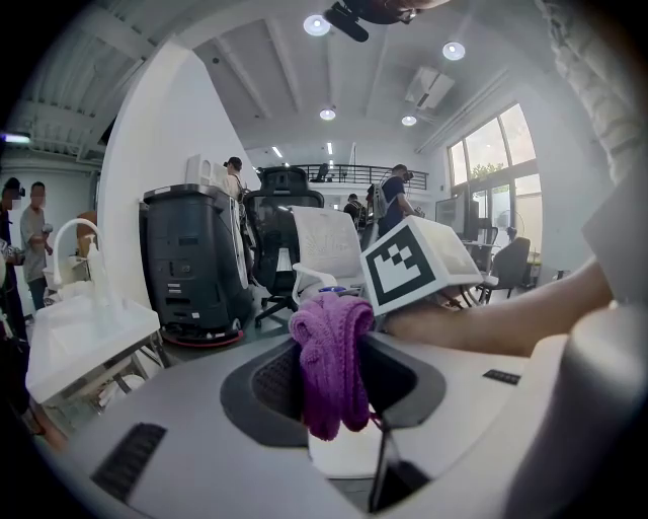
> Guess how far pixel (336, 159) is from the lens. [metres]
5.97 m.
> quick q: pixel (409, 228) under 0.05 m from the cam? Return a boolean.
False
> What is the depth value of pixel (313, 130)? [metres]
4.48 m.
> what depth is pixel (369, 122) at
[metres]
4.10 m.
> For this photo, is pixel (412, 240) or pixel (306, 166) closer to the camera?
Pixel (412, 240).
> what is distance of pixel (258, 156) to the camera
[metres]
5.21 m.
